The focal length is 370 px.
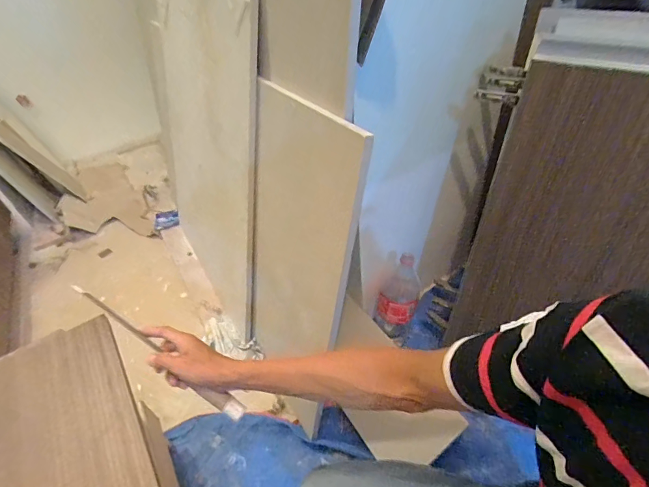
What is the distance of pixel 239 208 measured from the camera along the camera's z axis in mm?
851

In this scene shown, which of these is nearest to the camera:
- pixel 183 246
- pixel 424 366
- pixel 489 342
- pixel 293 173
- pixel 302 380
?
pixel 489 342

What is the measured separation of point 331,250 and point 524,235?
0.407 meters

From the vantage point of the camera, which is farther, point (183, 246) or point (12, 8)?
point (12, 8)

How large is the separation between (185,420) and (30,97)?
1.899 meters

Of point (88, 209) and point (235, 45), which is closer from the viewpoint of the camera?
point (235, 45)

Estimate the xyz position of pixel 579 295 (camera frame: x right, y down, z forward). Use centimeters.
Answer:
(49.3, 10.0, 71.0)

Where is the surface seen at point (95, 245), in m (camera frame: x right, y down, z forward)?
(-0.947, 0.009, 1.516)

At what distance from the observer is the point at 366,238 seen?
0.822 metres

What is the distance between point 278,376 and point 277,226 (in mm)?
331

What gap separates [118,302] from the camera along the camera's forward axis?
1272mm

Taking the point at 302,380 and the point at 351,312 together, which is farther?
the point at 351,312

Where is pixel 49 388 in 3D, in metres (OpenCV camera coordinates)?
(-0.376, 0.197, 0.500)

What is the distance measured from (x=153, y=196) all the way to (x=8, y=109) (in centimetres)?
90.1

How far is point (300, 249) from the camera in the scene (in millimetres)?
696

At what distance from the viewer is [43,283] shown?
140.6 cm

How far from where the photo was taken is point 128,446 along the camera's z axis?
42.9cm

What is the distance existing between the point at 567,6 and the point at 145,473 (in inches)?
39.60

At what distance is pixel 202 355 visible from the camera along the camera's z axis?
0.512 m

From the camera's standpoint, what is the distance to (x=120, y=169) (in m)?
2.143

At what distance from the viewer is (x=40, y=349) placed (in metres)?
0.555

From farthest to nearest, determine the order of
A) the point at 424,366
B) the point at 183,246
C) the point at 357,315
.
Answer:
the point at 183,246, the point at 357,315, the point at 424,366

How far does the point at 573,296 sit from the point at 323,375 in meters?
0.538
